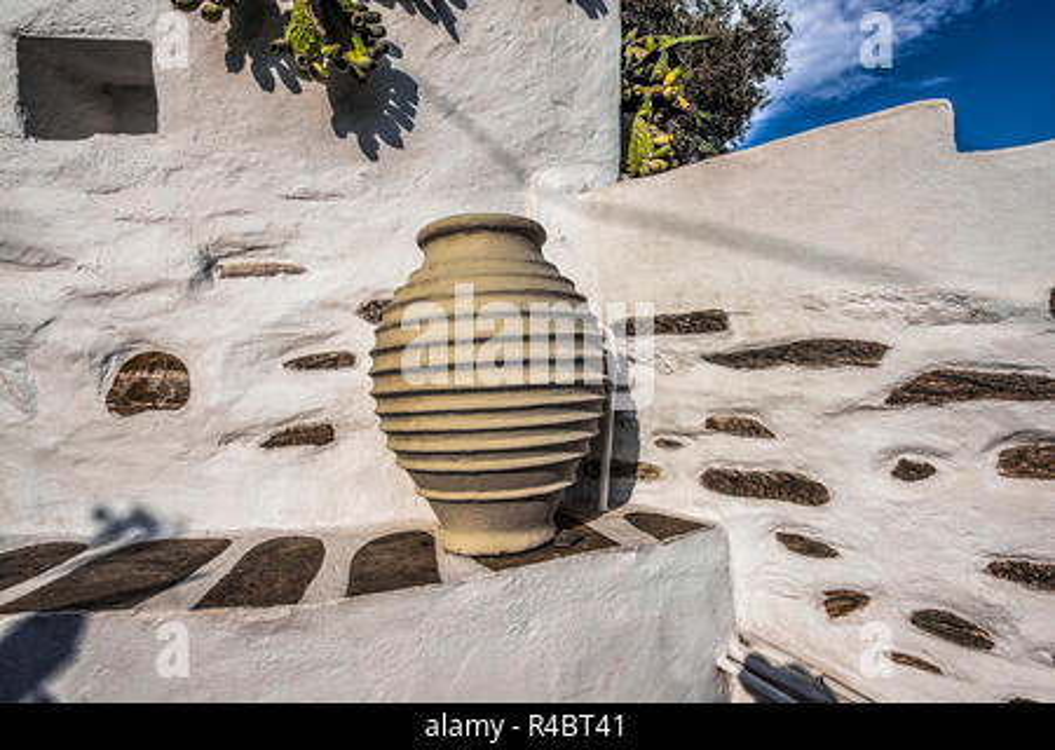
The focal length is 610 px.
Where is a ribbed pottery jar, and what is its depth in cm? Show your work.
Location: (488, 383)
Edge pixels: (479, 214), (498, 554)
Size in pixels = √((498 - 479)² + (554 - 214)²) = 341 px
Physical size ≈ 73.6 cm
Depth = focal length · physical size / size in pixels = 610 · 73.6 / 341 = 131.7 cm
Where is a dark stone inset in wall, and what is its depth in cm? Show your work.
Location: (805, 355)
Edge pixels: (704, 359), (889, 348)
Size in pixels = √((889 - 704)² + (359 - 348)²) = 185 px
Physical size ≈ 42.9 cm
Depth = focal length · physical size / size in pixels = 610 · 42.9 / 185 = 141.5 cm
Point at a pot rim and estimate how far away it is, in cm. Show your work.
Location: (481, 226)
Edge pixels: (418, 233), (540, 226)
Size in pixels = √((540 - 418)² + (233 - 226)²) = 122 px
Physical size ≈ 29.1 cm
Depth = focal length · physical size / size in pixels = 610 · 29.1 / 122 = 145.5 cm
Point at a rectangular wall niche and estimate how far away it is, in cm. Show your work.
Location: (85, 87)
Edge pixels: (19, 83), (155, 92)
Size in pixels = √((155 - 19)² + (92 - 83)²) = 136 px
Physical size ≈ 41.4 cm
Depth = focal length · physical size / size in pixels = 610 · 41.4 / 136 = 185.7 cm
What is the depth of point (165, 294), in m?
1.65
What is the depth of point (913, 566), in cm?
133.5
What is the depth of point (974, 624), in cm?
127.9
